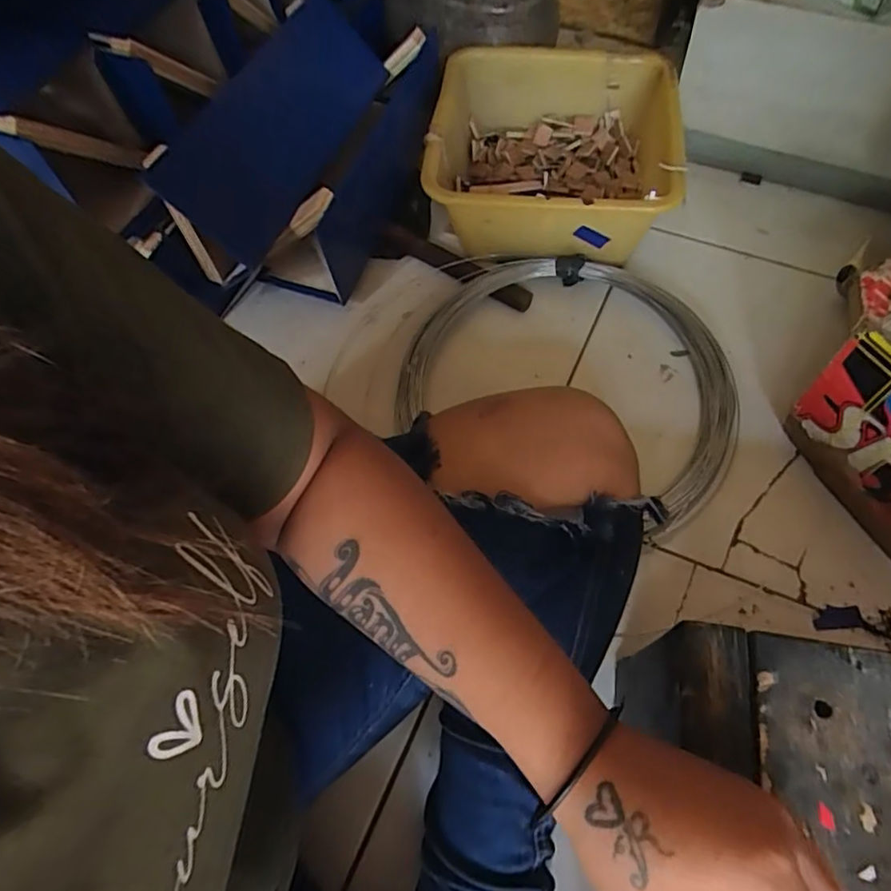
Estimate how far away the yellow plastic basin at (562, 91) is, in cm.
67.0
